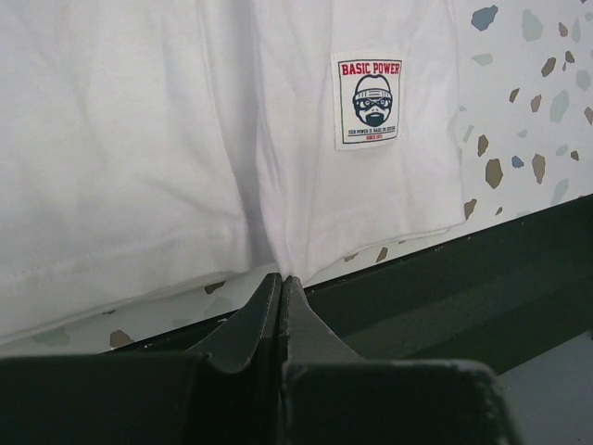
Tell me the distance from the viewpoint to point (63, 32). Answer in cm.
I'd estimate 13.1 centimeters.

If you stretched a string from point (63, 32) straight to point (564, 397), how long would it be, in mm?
Best guess: 411 millimeters.

